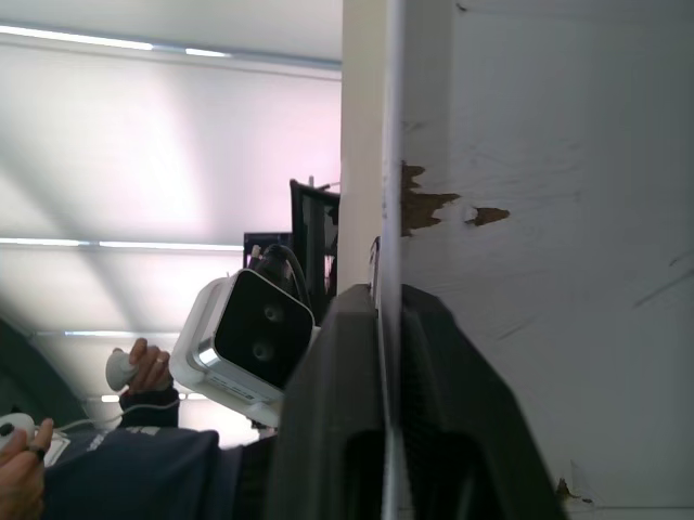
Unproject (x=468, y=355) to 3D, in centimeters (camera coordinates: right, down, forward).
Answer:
(2.1, 1.6, 6.9)

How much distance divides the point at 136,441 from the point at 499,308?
3.296 ft

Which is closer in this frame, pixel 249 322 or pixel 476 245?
pixel 476 245

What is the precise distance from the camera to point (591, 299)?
0.416 ft

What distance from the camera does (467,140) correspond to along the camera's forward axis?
11.9 cm

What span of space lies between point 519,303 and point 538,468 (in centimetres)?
7.2

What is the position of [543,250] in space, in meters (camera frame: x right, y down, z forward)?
(0.059, -0.003, 0.124)

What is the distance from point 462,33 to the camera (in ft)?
0.393

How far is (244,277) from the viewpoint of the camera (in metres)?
0.170

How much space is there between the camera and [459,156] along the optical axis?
0.391 feet

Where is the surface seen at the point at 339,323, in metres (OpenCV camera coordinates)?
(0.000, 0.011, 0.073)

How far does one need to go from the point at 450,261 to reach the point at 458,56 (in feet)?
0.189

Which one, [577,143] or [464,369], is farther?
[577,143]

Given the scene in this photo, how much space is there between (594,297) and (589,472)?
5.1 centimetres

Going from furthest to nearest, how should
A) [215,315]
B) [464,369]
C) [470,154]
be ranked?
1. [215,315]
2. [470,154]
3. [464,369]

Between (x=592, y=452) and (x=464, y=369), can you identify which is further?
(x=592, y=452)

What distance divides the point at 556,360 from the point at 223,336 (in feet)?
0.369

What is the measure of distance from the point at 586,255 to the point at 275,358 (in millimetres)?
113

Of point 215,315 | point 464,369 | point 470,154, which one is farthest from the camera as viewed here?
point 215,315

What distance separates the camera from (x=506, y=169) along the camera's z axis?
121 millimetres

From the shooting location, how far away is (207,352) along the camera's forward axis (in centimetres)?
15.6

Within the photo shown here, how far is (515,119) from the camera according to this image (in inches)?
4.76

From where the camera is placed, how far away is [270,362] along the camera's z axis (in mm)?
166
